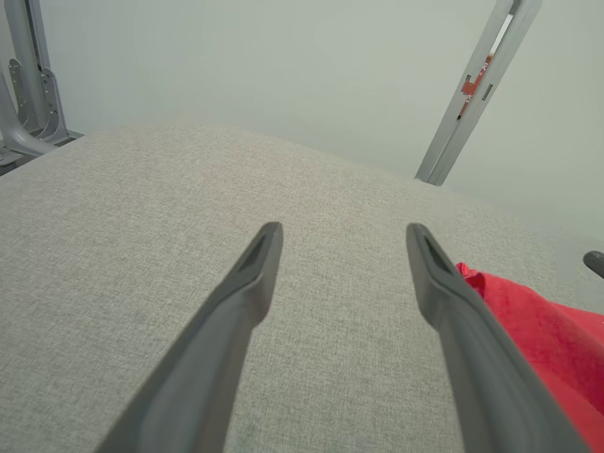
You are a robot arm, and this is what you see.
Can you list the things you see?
I see two grey gripper fingers, a red cloth, a grey fabric-like surface, a pale wall, metal frame parts and a small dark object at the right edge.
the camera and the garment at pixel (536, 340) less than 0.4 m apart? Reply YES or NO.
YES
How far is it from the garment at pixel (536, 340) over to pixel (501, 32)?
0.630 m
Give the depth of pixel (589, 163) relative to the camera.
0.636 m
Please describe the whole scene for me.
My two gripper fingers are held apart above a wide grey surface with a fabric-like texture. A piece of red cloth lies at the lower right, partly behind one finger, and a dark object pokes in at the right edge. Behind the surface is a pale wall or panel, with metal frame parts at the upper left and upper right.
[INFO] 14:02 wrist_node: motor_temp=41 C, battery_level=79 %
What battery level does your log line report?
The log line reports a battery level of 79 %.
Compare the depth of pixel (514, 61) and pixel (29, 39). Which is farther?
pixel (29, 39)
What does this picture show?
It shows my open gripper over a grey textured surface, with some red fabric off to the right.
